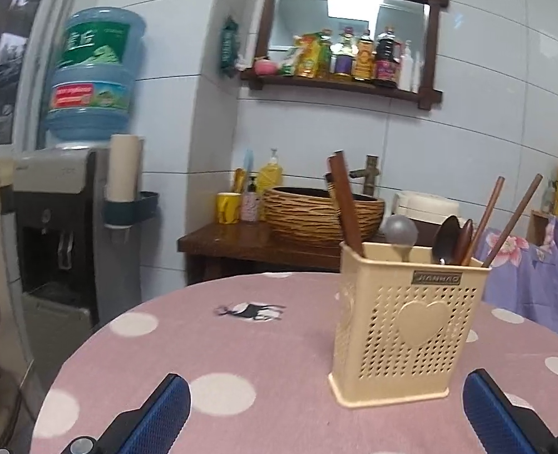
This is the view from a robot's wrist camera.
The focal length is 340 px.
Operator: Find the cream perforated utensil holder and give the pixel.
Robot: (404, 327)
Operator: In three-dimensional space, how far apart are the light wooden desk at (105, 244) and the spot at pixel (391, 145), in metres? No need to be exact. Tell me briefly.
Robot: This image doesn't seem to have a light wooden desk in it.
